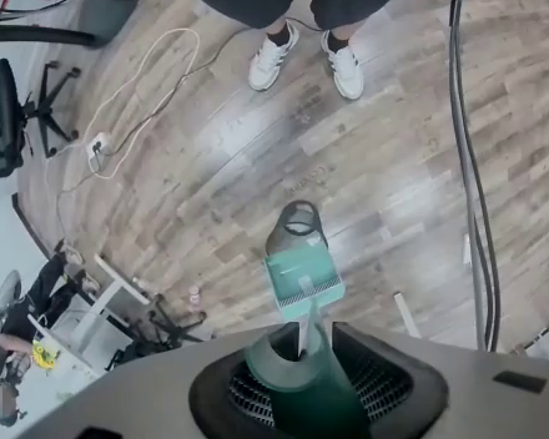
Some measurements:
- How much is the distance from the spot at x=433, y=175 to the spot at x=185, y=282 (cm)? Use a full sentence.
- The vector from the spot at x=433, y=175 to the spot at x=185, y=282 has a length of 165.7 cm.
- The spot at x=185, y=282: less than 90 cm from camera?
- no
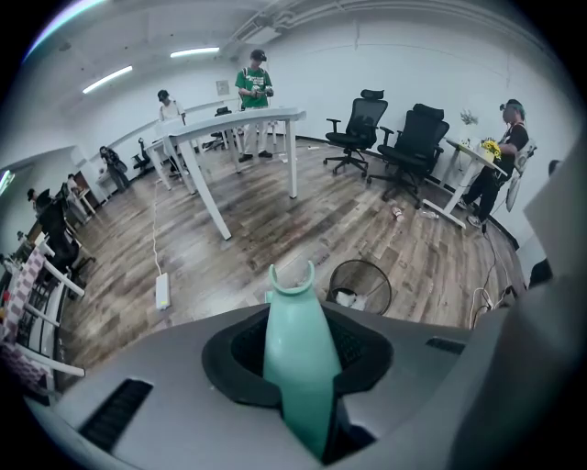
- How much is the distance from the spot at x=238, y=153 to the trash can at x=359, y=286 (cm)? Use a full sentence.
- The vector from the spot at x=238, y=153 to the trash can at x=359, y=286 has a length of 297.9 cm.
- The trash can at x=359, y=286: less than 90 cm from camera?
- yes
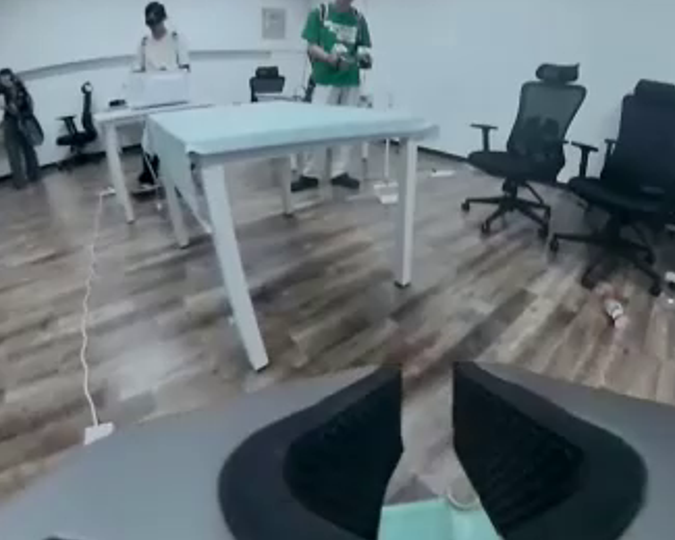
- How much is the distance from the spot at x=354, y=38 to the spot at x=210, y=148 (cm)? Use a full sentence.
- The vector from the spot at x=354, y=38 to the spot at x=210, y=148 has a length of 210.3 cm.
- The spot at x=219, y=71: less than 800 cm from camera?
- yes
